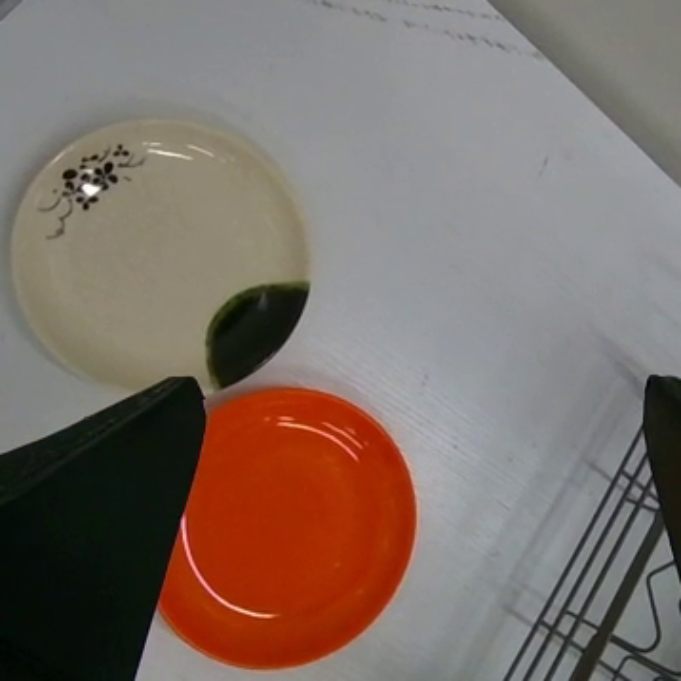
**Question:** which way does the cream plate at (160, 257) need to move to get to the orange plate at (291, 556)? left or right?
**Answer:** Right

**Question:** Quick check: if the gripper pushes 8.5 cm straight ahead, do the fingertips stop short of the cream plate at (160, 257)? Reply YES or NO.
**Answer:** YES

**Question:** Regarding the picture, is the cream plate at (160, 257) down or up from the orange plate at (291, 556)?
**Answer:** Up

